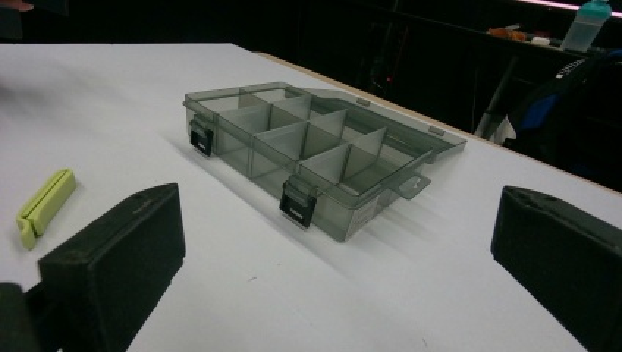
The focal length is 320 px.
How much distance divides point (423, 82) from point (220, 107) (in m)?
1.770

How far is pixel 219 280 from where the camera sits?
0.178 metres

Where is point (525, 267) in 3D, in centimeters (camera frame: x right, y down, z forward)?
(5.1, 2.2, 7.6)

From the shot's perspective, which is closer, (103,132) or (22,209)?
(22,209)

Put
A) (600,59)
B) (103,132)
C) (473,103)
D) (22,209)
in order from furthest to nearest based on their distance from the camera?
1. (473,103)
2. (600,59)
3. (103,132)
4. (22,209)

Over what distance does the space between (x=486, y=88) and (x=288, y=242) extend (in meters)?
1.857

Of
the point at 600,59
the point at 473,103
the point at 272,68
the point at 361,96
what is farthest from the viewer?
the point at 473,103

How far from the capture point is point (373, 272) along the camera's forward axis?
0.666ft

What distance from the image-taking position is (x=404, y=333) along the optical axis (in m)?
0.169

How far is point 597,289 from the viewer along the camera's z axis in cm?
6.1

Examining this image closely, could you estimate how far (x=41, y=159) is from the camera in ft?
0.798

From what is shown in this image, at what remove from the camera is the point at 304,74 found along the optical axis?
1.913 feet

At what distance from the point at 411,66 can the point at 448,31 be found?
1.586 feet

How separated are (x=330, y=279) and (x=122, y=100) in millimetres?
315

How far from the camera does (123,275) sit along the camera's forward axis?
6.1cm

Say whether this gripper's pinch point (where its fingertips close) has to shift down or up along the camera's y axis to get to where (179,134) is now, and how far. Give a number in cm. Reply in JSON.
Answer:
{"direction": "up", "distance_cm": 4.7}

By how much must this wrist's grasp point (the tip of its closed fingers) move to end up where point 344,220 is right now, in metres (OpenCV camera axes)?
(0.013, 0.023, 0.096)

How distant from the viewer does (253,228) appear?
21.8 cm

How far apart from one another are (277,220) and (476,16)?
1858 mm

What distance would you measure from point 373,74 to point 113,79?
167.2 cm

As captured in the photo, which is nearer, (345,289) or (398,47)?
(345,289)

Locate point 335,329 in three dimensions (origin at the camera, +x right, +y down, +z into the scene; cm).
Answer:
(1.3, 8.0, 16.5)

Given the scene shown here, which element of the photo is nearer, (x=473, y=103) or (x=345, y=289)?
(x=345, y=289)

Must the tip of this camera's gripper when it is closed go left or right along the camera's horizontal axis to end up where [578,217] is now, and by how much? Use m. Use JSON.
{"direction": "right", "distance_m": 0.048}

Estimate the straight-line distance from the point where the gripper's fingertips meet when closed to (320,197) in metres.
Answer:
0.100

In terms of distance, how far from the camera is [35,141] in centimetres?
26.2

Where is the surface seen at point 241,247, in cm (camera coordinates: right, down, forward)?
(-4.4, 4.5, 20.2)
